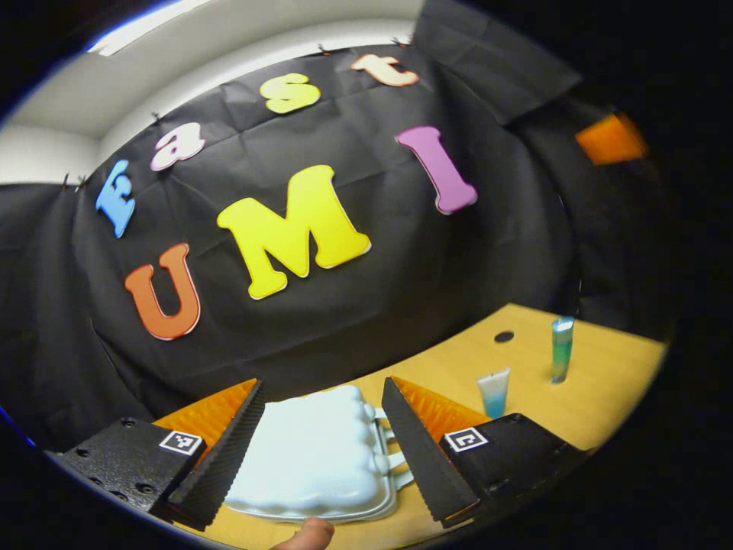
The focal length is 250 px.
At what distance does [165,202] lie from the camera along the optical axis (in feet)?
1.694

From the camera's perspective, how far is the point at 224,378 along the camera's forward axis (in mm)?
548

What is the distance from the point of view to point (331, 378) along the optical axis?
23.24 inches

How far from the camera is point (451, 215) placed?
60.4 cm

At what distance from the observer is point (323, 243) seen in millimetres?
568

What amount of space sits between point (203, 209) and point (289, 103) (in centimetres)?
47.2

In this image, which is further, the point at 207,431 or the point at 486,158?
the point at 486,158

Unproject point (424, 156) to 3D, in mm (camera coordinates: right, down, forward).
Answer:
(175, -373, 592)

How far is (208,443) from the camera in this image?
2.11 inches

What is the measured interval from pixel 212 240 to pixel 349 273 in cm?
37.8

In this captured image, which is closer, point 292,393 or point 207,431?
point 207,431

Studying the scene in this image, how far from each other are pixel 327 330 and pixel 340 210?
13.25 inches

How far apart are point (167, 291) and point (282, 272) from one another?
1.216 feet

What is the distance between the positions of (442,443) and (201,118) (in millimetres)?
1009

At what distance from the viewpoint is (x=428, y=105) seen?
577mm

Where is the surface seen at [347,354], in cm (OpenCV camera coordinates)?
(-4.5, 23.0, 58.9)

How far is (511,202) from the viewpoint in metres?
0.610

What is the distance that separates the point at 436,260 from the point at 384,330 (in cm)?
24.0

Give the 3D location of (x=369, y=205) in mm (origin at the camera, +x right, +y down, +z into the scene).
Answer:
(11, -194, 579)

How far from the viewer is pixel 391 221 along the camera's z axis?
0.585 metres
